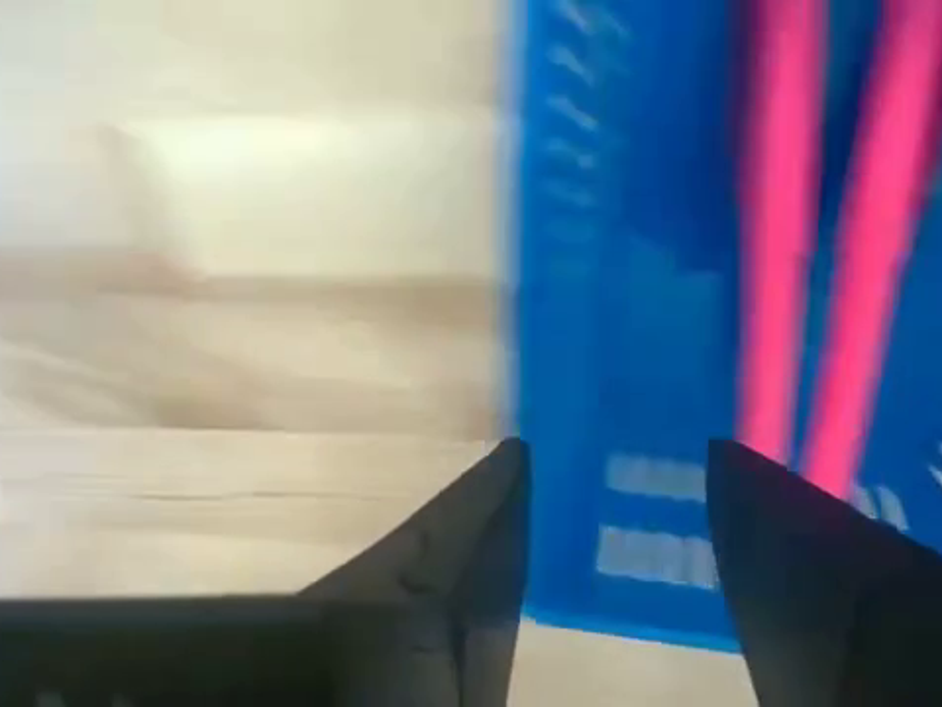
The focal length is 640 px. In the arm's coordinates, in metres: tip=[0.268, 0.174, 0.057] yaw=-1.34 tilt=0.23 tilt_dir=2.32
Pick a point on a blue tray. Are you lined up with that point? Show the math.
Blue tray: at (625, 295)
Spot straight below the gripper: (650, 321)
Offset right in the picture ≈ -0.007 m
Offset up in the picture ≈ 0.007 m
Picture right, in the arm's axes = (cos(yaw), sin(yaw)) = (cos(-1.34), sin(-1.34)) = (0.229, -0.973)
Picture up, in the arm's axes = (-sin(yaw), cos(yaw)) = (0.973, 0.229)
Move = offset right · picture right + offset up · picture up = -0.007 · (0.229, -0.973) + 0.007 · (0.973, 0.229) = (0.005, 0.008) m
Target = tip + move = (0.268, 0.174) + (0.005, 0.008) = (0.273, 0.182) m
Length of the move = √(0.005² + 0.008²) = 0.009 m
Lined up (within 0.02 m)? 0.009 < 0.02, so yes
